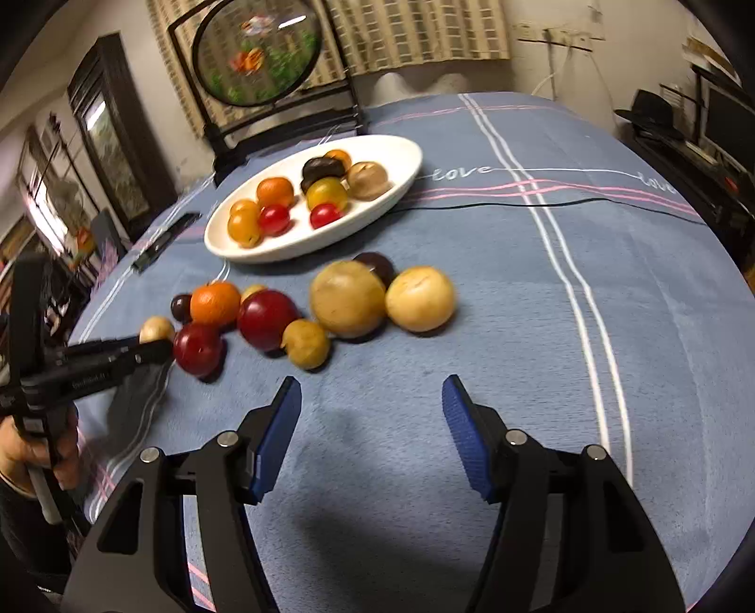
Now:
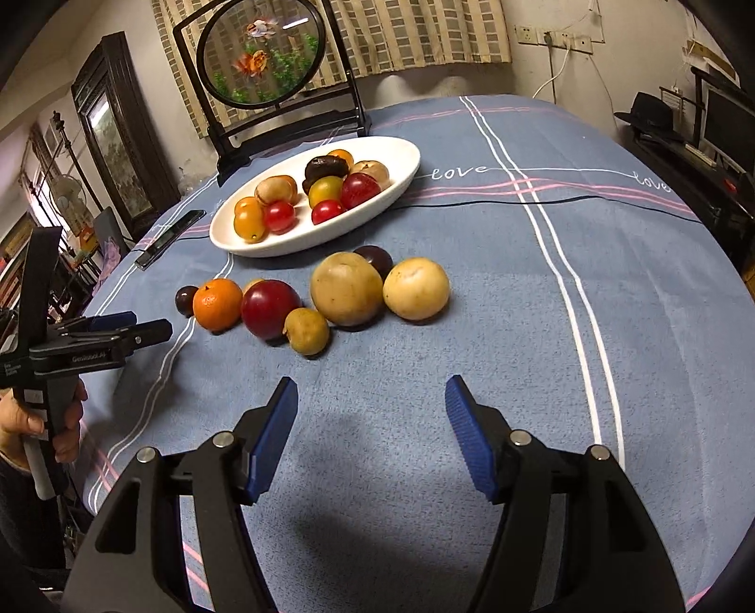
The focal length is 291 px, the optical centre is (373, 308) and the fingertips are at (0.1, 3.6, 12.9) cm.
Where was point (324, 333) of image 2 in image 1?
[325, 346]
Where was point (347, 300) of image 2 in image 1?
[348, 311]
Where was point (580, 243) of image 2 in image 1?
[587, 248]
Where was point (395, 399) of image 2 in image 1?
[400, 417]
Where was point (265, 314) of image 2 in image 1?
[263, 326]
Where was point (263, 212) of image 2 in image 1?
[259, 215]
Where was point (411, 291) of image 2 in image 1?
[416, 303]
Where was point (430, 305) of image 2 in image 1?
[436, 317]
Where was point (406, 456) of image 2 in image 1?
[411, 469]
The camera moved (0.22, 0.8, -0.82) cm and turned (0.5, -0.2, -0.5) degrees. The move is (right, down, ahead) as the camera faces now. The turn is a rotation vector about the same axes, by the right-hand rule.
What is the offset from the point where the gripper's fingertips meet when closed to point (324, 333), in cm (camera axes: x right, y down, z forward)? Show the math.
In image 1: (325, 346)
Lens distortion: small
Without the rotation = (325, 346) rotated by (-0.5, 0.2, 0.5) degrees = (326, 348)
Disparity in y = 348 - 333 = 15 px
Pixels from centre = 348 - 308 = 40 px
Depth = (focal length * move down - pixels from centre * move ahead) / disparity = (291 * 0.8 - 40 * (-0.82)) / 15 = (232.8 - (-32.8)) / 15 = 265.6 / 15 = 17.7 cm
Right of the camera = (x - centre x) * depth / focal length = (324 - 373) * 17.7 / 291 = -3.0 cm
Down from the camera = (y - centre y) * depth / focal length = (333 - 308) * 17.7 / 291 = 1.5 cm
Offset = (right, down, depth) - fingertips = (-3.0, 1.5, 17.7) - (0.1, 3.6, 12.9) = (-3.1, -2.1, 4.8) cm
Is that point where the fingertips would close? no
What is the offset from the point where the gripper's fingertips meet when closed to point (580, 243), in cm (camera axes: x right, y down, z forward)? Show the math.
In image 1: (587, 248)
Lens distortion: too large to triangulate
Estimated depth ~ 17.5 cm
Right of the camera ~ 15.6 cm
Down from the camera ~ -4.9 cm
Offset = (right, down, depth) - fingertips = (15.6, -4.9, 17.5) - (0.1, 3.6, 12.9) = (15.5, -8.5, 4.6) cm
Is that point where the fingertips would close? no
